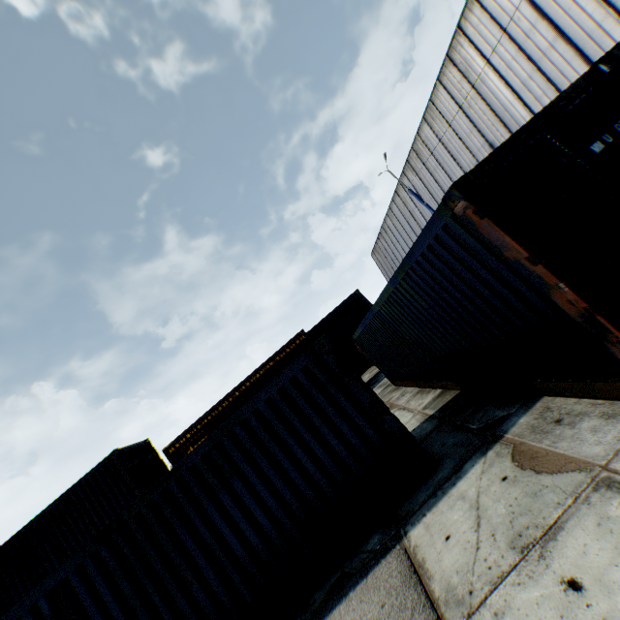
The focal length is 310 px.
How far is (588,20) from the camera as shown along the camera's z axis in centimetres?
1165

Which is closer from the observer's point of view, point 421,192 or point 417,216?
point 421,192

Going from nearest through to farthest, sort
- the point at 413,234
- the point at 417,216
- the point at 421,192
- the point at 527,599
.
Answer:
the point at 527,599
the point at 421,192
the point at 417,216
the point at 413,234

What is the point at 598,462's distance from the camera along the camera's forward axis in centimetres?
307

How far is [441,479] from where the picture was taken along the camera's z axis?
495 cm

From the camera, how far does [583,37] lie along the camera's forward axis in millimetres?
12008

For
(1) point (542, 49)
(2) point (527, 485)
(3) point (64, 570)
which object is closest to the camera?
(2) point (527, 485)

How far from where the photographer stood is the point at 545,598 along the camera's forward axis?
95.2 inches

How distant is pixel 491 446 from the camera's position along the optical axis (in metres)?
4.66

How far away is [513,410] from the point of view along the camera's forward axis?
5.04 meters

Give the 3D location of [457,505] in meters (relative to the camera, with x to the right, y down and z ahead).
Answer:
(1.96, 2.59, 4.12)

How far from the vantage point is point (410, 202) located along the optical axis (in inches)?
1152

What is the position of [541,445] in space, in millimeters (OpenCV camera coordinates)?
(2897, 1694, 3887)

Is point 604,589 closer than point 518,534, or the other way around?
point 604,589

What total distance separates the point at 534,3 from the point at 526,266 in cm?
1721

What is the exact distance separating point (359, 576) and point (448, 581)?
169 cm

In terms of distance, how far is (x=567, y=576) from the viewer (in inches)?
95.7

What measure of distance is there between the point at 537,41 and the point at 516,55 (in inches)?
42.2

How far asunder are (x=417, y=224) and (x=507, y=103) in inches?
549

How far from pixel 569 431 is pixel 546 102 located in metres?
17.2

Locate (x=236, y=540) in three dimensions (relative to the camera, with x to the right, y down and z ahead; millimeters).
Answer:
(-1241, 3905, 5262)

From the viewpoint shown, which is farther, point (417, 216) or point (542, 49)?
point (417, 216)

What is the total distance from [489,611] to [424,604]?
798mm
